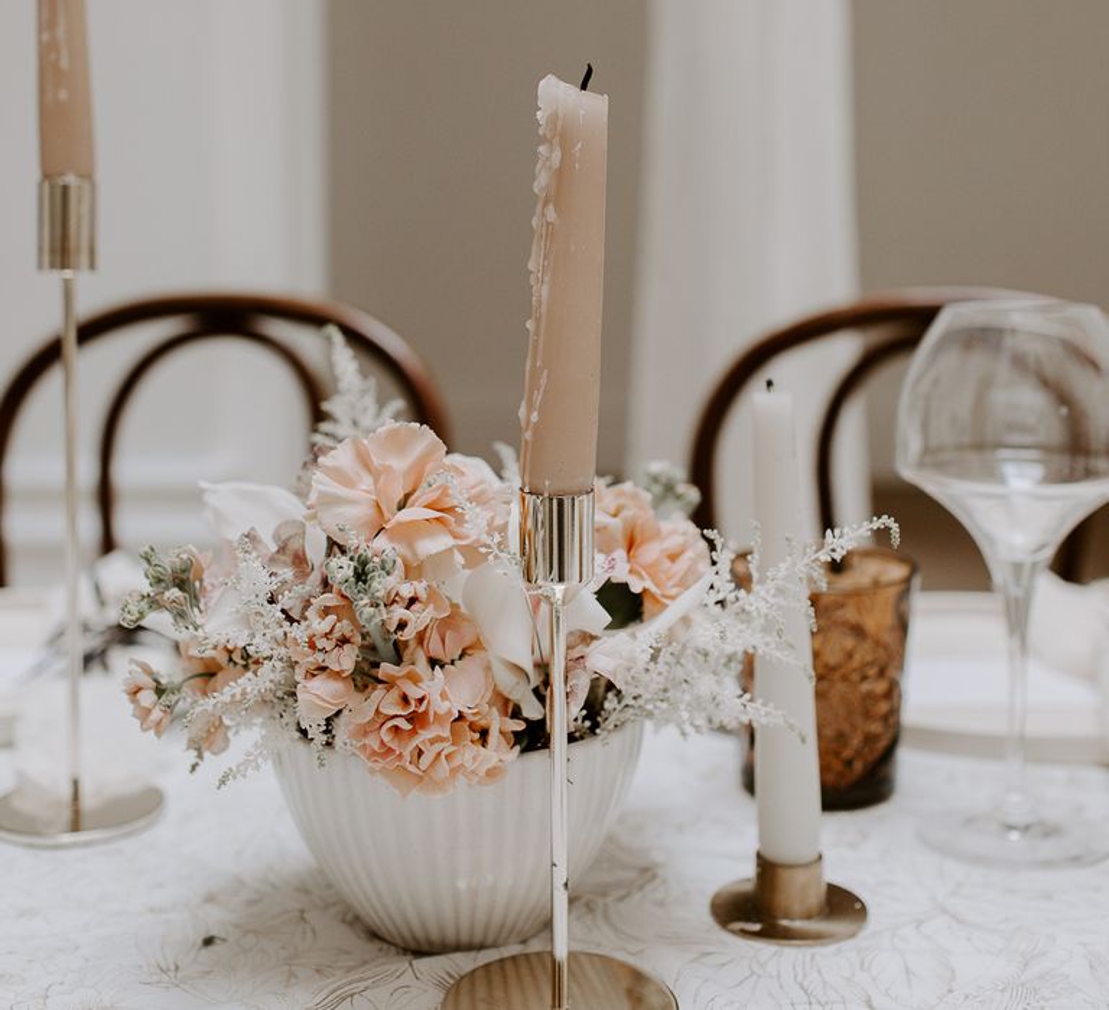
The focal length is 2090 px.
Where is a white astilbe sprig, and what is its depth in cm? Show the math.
Pixel: (724, 639)
Edge pixels: (605, 729), (885, 515)
Apparent span = √((885 − 605)² + (729 − 515)²) = 352 px
Physical span ≈ 13.2 cm
Distance = focal length × physical span ÷ apparent span = 2090 × 13.2 ÷ 352 = 78.4 cm
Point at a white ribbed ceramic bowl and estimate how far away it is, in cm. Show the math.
Pixel: (455, 841)
Edge pixels: (314, 853), (611, 821)
Apparent span = √((611 − 314)² + (853 − 821)²) = 299 px
Physical span ≈ 11.1 cm
Distance = focal length × physical span ÷ apparent span = 2090 × 11.1 ÷ 299 = 77.6 cm
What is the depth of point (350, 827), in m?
0.775
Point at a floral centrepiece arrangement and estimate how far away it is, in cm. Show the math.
Pixel: (439, 611)
Edge pixels: (127, 611), (890, 524)
Apparent span = √((890 − 127)² + (611 − 524)²) = 768 px
Physical span ≈ 27.9 cm
Distance = focal length × physical span ÷ apparent span = 2090 × 27.9 ÷ 768 = 75.9 cm
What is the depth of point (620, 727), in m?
0.797
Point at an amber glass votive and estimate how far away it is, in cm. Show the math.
Pixel: (854, 674)
Edge pixels: (842, 807), (865, 547)
Apparent span = √((865 − 842)² + (807 − 547)²) = 261 px
Physical span ≈ 11.7 cm
Distance = focal length × physical span ÷ apparent span = 2090 × 11.7 ÷ 261 = 93.7 cm
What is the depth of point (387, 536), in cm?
74.6
